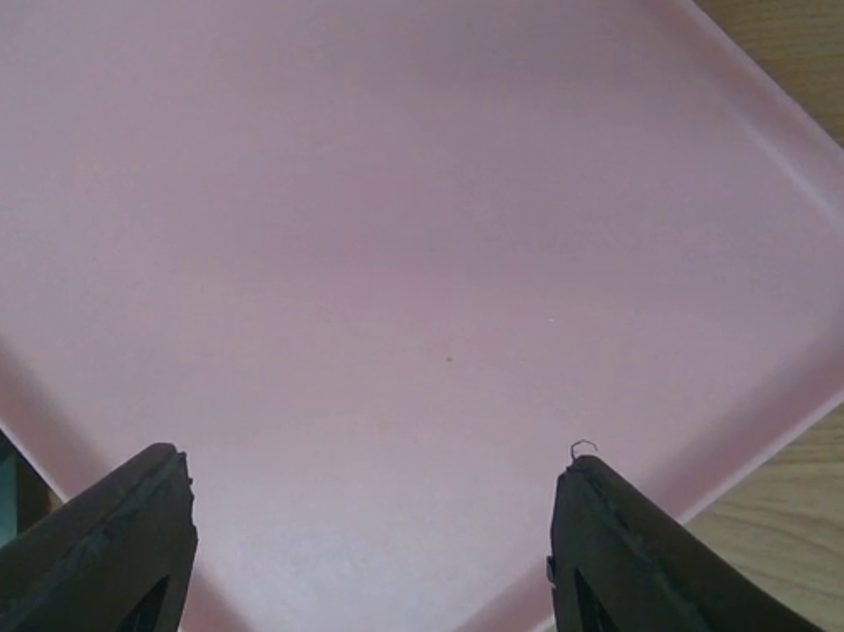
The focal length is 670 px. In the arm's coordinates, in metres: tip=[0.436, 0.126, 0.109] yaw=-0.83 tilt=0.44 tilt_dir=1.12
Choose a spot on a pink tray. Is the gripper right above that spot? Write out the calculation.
Pink tray: at (339, 174)
Spot straight below the gripper: (437, 359)
Error right in the image ≈ -0.029 m
Error up in the image ≈ 0.052 m
Image right, in the arm's axes = (cos(yaw), sin(yaw)) = (cos(-0.83), sin(-0.83)) = (0.675, -0.738)
Image up, in the arm's axes = (-sin(yaw), cos(yaw)) = (0.738, 0.675)
Move = error right * image right + error up * image up = -0.029 * (0.675, -0.738) + 0.052 * (0.738, 0.675) = (0.019, 0.057) m
Goal = tip + move = (0.436, 0.126) + (0.019, 0.057) = (0.455, 0.183) m
Length of the move = sqrt(0.019^2 + 0.057^2) = 0.060 m
Lined up (within 0.02 m)? 0.060 >= 0.02, so no
